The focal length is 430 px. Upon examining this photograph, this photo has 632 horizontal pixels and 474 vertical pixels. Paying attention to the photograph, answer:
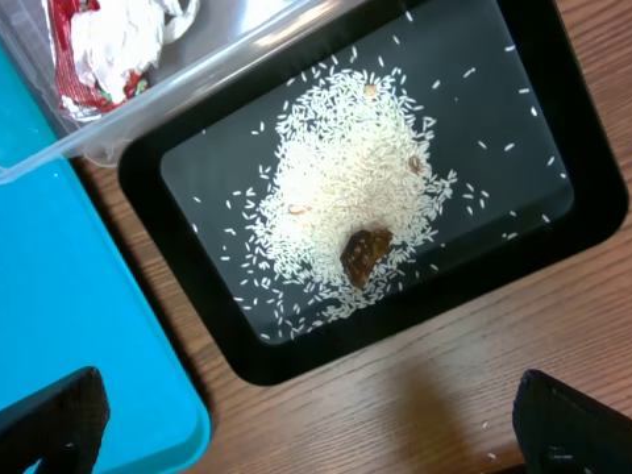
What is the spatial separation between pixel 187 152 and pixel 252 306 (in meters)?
0.122

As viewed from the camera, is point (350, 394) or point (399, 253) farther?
point (350, 394)

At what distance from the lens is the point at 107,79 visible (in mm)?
268

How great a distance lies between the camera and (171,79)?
0.189 metres

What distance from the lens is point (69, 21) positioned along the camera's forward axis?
25.3cm

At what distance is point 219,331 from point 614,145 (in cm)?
29.2

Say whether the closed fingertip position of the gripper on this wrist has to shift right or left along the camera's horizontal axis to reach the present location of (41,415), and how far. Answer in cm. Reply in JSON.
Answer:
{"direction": "left", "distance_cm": 4.6}

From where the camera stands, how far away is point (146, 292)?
329mm

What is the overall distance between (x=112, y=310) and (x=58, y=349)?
0.206 feet

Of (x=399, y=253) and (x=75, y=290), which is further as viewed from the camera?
(x=75, y=290)

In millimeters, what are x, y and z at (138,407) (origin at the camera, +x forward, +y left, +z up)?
(353, 148, -143)

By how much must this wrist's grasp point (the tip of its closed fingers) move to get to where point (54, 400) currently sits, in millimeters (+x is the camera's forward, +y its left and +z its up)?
(-19, 46, 5)

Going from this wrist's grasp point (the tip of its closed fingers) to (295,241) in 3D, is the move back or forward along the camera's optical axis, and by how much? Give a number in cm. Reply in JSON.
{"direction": "forward", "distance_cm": 21.3}

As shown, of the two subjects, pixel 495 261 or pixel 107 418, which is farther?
pixel 495 261

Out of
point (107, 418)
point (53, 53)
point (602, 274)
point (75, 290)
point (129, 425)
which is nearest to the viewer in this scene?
point (107, 418)

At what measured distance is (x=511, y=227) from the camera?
0.976 feet

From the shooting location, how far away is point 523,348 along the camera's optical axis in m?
0.319

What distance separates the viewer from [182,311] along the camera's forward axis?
0.332m

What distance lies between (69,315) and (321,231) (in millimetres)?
215

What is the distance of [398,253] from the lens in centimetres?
30.6

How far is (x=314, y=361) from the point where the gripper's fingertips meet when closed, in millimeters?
216

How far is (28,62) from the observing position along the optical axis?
28.4 centimetres

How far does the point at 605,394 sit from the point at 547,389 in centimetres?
30.9

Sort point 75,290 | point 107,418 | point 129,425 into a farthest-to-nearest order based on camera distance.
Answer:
1. point 129,425
2. point 75,290
3. point 107,418

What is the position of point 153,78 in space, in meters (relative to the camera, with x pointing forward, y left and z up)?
(0.287, 0.110, 0.108)

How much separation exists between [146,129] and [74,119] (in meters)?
0.057

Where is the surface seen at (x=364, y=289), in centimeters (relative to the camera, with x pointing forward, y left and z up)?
(31.4, -3.5, -3.8)
